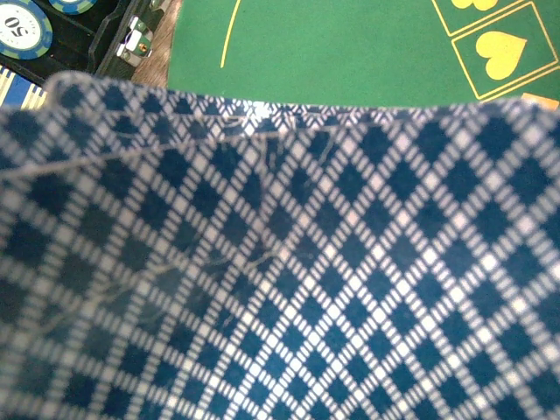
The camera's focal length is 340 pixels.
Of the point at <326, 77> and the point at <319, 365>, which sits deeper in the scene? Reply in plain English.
As for the point at <326, 77> and the point at <319, 365>, the farther away is the point at <326, 77>.
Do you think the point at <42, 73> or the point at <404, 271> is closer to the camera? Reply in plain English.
Comparing how far the point at <42, 73> and the point at <404, 271> are from the camera, the nearer is the point at <404, 271>.
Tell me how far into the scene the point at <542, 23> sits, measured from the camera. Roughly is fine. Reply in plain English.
Seen from the camera, the point at <542, 23> lies at a depth of 219 millimeters.
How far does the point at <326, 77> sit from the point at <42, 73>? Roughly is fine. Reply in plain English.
A string stretched from the point at <42, 73> to the point at <326, 77> would measure 192 millimeters.
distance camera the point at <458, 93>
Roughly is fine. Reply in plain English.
The point at <458, 93> has a depth from the camera of 226 millimeters.
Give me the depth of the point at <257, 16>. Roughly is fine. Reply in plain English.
The point at <257, 16> lies at roughly 232 millimeters from the camera.
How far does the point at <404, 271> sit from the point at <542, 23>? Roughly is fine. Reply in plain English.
Straight-line distance, the point at <542, 23> to the point at <404, 271>: 270 millimeters.
